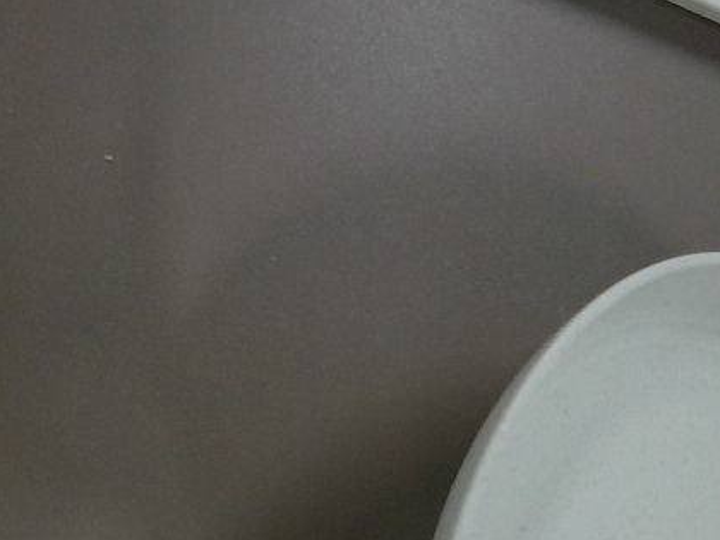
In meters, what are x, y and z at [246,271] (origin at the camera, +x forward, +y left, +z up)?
(0.193, 0.028, 0.000)

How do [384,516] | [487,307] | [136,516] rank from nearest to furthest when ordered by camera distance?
[136,516]
[384,516]
[487,307]

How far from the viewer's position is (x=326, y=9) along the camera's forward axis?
21.2cm

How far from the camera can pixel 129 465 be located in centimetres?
17.6

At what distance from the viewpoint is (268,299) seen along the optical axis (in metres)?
0.19

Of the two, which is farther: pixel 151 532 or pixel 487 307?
pixel 487 307

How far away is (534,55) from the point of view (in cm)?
23.6

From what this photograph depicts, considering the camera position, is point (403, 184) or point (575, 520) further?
point (403, 184)

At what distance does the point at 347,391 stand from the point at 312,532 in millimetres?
35

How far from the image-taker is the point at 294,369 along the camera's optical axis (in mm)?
193

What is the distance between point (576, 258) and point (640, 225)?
1.05 inches

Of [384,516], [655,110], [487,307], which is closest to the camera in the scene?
[384,516]

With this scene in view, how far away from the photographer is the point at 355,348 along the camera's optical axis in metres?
0.20

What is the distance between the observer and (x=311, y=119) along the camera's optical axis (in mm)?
206

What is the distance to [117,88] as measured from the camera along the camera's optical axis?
0.614 feet

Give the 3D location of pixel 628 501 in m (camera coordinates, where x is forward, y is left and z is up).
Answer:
(0.199, -0.067, -0.058)

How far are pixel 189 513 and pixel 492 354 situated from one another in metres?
0.09

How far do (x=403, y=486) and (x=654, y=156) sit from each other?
130 millimetres

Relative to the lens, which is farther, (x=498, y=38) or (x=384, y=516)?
(x=498, y=38)

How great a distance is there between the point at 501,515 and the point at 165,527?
0.07m

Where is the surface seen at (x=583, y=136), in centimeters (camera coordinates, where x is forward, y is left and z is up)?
(23.9, -6.6, 4.0)

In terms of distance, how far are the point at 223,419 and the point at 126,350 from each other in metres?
0.03

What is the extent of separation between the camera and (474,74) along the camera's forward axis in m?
0.23
